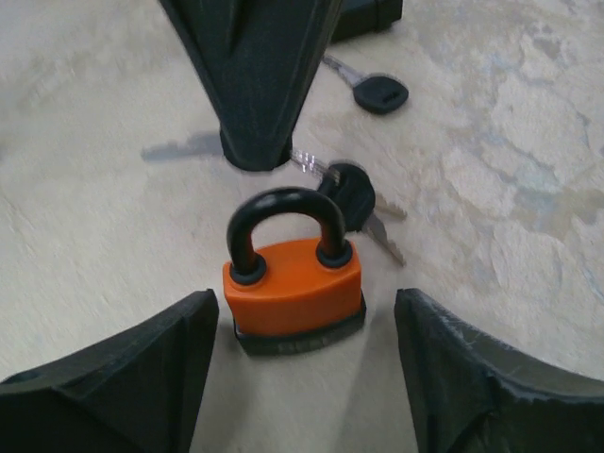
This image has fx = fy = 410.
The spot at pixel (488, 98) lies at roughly 22 centimeters from the camera.
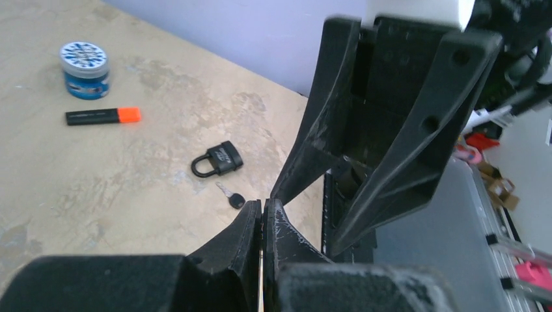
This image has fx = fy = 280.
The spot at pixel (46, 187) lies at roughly 38 centimeters from the camera.
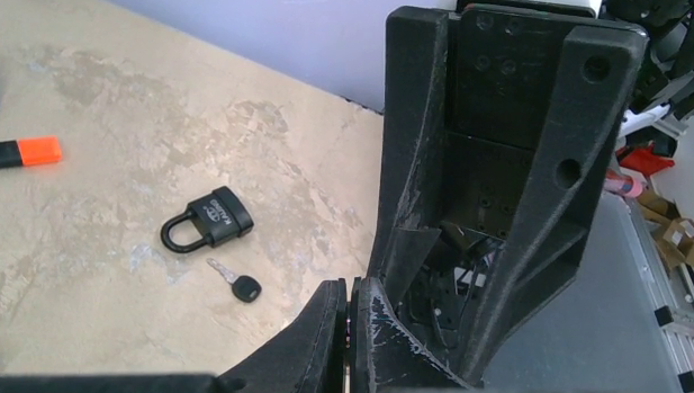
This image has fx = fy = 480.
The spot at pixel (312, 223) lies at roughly 59 centimeters from the camera.
